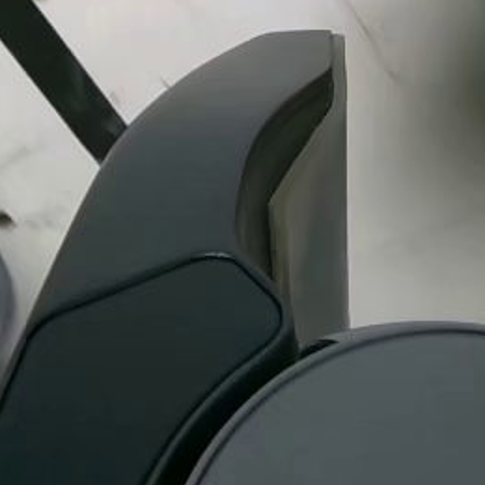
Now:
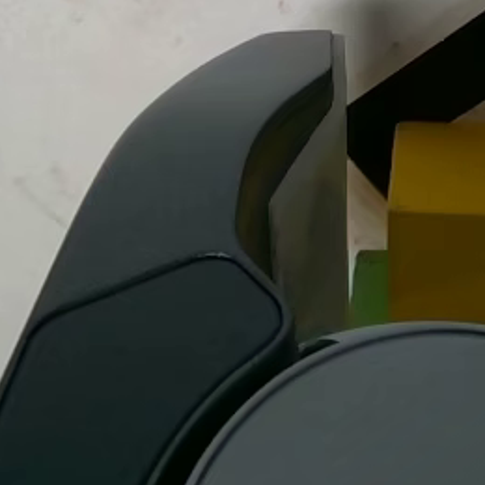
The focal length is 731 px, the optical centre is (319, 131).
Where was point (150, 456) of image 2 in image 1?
on the gripper
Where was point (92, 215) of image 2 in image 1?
on the gripper
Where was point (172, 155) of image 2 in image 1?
on the gripper
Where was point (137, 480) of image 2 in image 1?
on the gripper
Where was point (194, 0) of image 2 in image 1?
out of view
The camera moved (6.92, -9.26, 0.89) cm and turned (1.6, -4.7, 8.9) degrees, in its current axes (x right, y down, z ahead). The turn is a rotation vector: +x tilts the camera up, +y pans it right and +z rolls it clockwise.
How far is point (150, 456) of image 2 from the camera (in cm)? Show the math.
Same point in image 1: it moves with the camera, so can't triangulate
Estimated depth ≈ 6.0 cm
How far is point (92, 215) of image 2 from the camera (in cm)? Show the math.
Same point in image 1: it moves with the camera, so can't triangulate
Estimated depth ≈ 8.4 cm
